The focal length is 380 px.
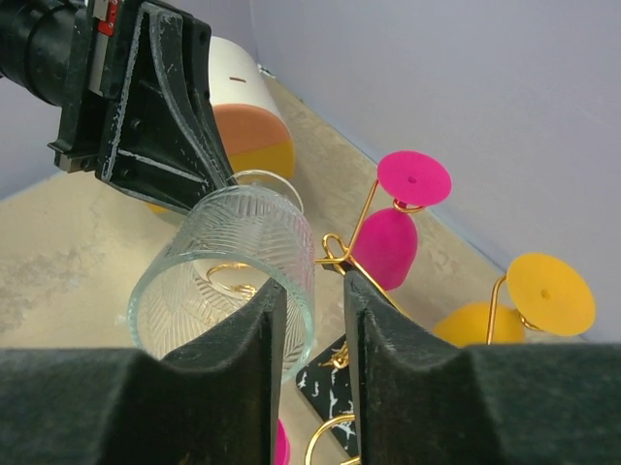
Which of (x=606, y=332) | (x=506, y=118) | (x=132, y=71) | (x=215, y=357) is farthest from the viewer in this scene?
(x=606, y=332)

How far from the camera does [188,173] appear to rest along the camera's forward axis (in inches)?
8.69

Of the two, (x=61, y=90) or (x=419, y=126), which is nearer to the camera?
(x=61, y=90)

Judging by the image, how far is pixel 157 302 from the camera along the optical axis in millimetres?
155

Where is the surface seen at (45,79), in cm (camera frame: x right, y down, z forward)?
(-14.8, -8.6, 20.4)

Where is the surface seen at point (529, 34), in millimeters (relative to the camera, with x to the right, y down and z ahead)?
(243, -233, 430)

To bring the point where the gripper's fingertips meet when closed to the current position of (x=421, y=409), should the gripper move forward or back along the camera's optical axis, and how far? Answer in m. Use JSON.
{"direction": "back", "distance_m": 0.099}

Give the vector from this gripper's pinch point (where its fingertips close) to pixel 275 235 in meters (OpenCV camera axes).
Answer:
(-0.016, -0.016, 0.011)

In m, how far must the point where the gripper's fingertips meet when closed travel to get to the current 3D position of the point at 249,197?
0.06

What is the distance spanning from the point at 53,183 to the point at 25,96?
0.16 meters

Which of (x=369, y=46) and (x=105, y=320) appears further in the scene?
(x=369, y=46)

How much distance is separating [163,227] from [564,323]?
60.0 centimetres

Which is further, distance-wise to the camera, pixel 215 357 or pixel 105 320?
pixel 105 320

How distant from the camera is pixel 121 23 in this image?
177mm

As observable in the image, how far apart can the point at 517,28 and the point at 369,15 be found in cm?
24.0

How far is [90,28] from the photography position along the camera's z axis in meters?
0.18

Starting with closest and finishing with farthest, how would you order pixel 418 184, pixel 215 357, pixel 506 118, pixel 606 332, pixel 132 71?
1. pixel 215 357
2. pixel 132 71
3. pixel 418 184
4. pixel 506 118
5. pixel 606 332

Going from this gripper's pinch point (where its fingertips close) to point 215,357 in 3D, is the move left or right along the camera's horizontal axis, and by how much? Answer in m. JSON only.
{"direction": "left", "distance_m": 0.018}

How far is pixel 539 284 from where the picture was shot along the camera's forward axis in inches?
12.47

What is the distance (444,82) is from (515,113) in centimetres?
11.3

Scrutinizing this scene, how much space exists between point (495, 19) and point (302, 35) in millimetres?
404

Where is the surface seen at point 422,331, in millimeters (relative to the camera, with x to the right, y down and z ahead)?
(24, 22, 88)

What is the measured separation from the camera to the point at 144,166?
22.1 cm

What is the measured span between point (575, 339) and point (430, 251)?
0.26 metres

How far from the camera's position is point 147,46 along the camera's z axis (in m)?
0.19

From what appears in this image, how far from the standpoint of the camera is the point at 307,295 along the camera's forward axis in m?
0.15

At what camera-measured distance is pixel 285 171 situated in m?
0.59
